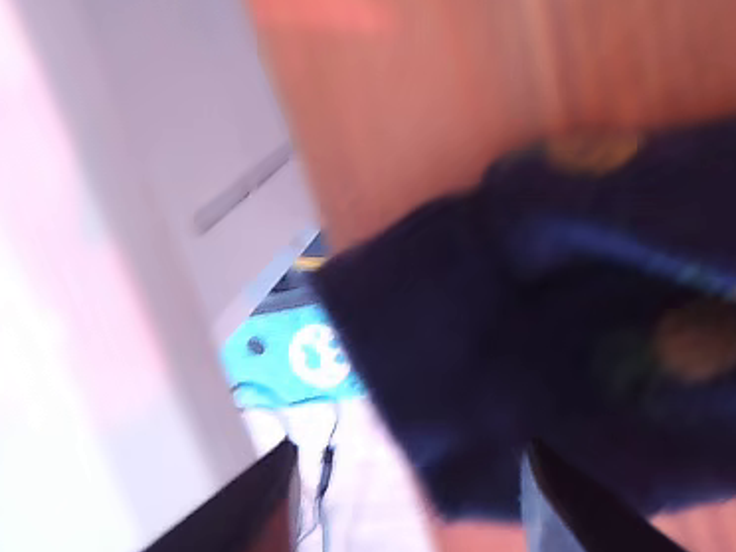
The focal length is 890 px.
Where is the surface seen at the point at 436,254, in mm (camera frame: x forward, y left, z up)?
(149, -11, 4)

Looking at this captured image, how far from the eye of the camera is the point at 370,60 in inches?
6.38

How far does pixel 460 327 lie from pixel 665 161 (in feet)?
0.142

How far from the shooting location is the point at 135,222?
0.186m

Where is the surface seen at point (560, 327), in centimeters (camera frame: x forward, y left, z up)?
(15.7, -3.4, -0.9)

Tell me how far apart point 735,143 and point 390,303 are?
6.0 cm

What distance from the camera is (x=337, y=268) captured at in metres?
0.152

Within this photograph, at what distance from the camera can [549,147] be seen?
0.150 metres

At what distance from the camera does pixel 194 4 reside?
0.169 metres

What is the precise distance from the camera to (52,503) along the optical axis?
0.201 meters

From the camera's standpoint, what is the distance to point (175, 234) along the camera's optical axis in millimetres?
186

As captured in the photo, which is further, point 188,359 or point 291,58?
point 188,359

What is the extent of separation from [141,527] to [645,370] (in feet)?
0.376

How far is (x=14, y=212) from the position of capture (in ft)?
0.589

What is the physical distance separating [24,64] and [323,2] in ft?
0.192

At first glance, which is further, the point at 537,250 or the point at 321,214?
the point at 321,214

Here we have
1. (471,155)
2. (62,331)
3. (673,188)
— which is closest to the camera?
(673,188)

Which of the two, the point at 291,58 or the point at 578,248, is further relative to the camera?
the point at 291,58

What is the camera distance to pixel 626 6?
5.75 inches

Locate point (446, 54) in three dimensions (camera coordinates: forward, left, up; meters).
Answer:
(0.158, -0.014, 0.039)

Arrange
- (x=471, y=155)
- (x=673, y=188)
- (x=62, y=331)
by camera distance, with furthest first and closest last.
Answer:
(x=62, y=331) > (x=471, y=155) > (x=673, y=188)

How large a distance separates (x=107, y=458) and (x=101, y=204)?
0.055 metres
